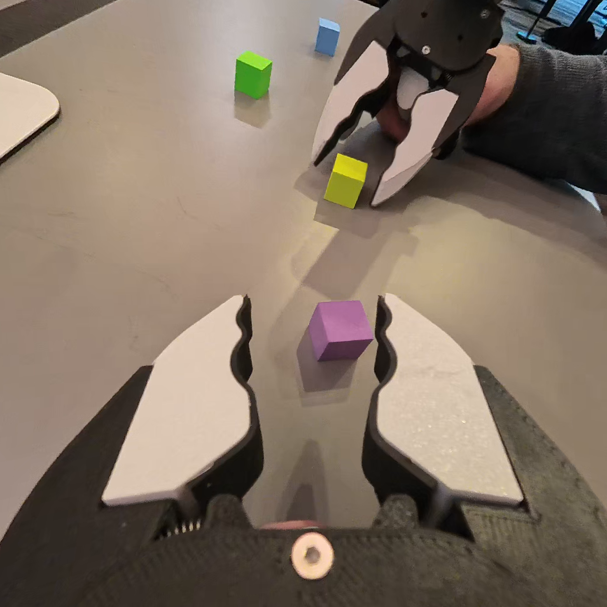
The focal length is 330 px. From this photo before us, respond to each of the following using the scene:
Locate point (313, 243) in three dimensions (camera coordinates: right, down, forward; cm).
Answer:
(0.8, -4.1, 24.1)

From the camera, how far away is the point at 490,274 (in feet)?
0.87

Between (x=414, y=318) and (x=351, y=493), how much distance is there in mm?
97

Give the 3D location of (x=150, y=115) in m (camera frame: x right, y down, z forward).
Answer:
(-0.123, -0.150, 0.284)

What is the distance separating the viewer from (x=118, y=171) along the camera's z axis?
240 mm

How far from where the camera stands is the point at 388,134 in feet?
1.09

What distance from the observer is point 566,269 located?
290 millimetres

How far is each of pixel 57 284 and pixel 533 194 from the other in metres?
0.43

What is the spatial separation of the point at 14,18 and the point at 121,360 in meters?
0.36

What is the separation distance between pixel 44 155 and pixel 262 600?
0.29 meters

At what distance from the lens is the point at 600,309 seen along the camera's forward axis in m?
0.27

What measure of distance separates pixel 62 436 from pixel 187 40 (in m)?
0.40

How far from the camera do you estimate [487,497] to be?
57mm

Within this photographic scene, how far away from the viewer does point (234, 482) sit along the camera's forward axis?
0.07m

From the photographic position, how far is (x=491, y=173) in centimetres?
35.8

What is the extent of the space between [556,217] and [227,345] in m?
0.38

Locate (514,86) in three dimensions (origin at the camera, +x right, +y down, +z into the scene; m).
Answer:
(0.190, -0.192, 0.304)

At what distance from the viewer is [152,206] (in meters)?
0.23
